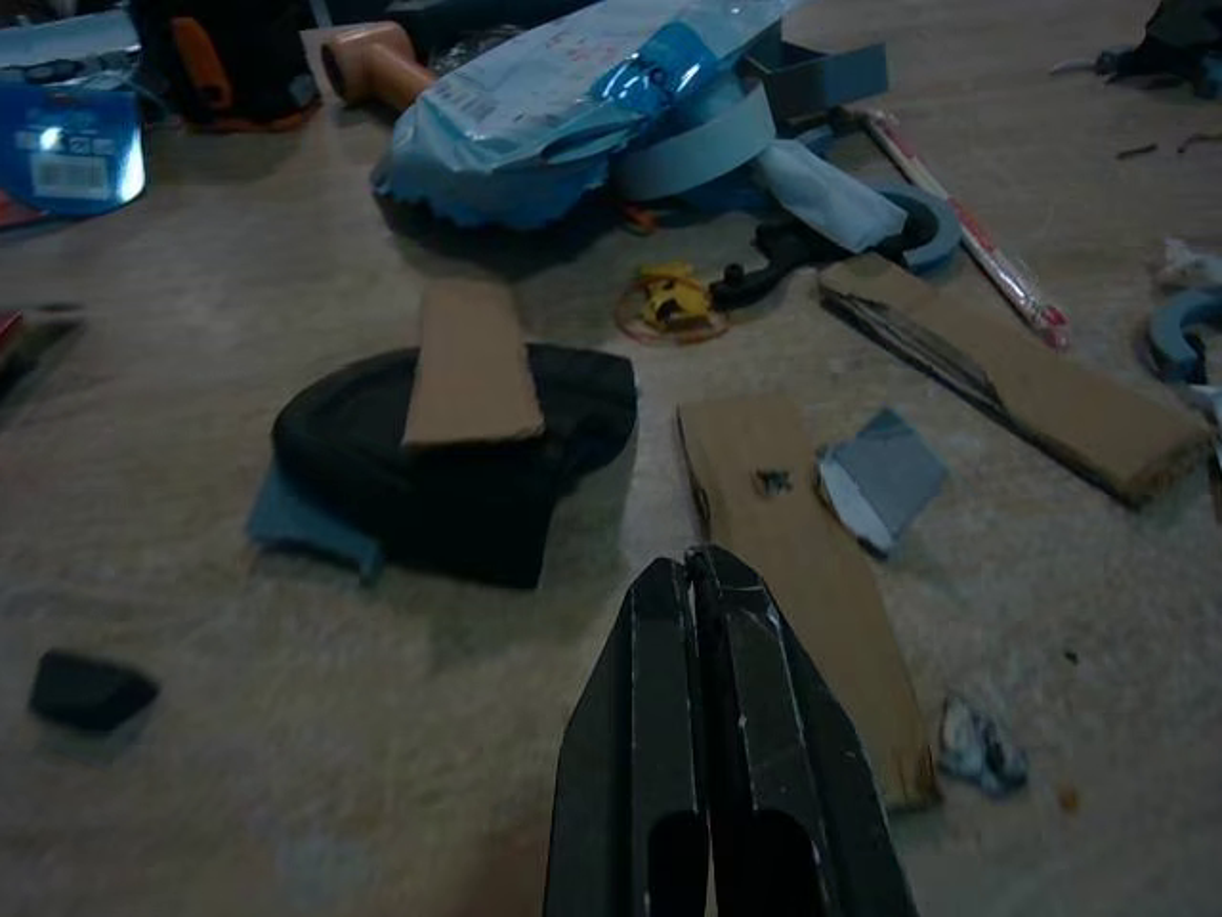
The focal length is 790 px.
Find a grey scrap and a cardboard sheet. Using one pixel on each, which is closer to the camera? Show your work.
Grey scrap: at (978, 753), depth: about 19.5 cm
Cardboard sheet: at (783, 530), depth: about 24.0 cm
Depths: 19.5 < 24.0
Closer: grey scrap
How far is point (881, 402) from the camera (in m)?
0.288
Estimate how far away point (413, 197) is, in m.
0.374
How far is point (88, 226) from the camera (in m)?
0.428
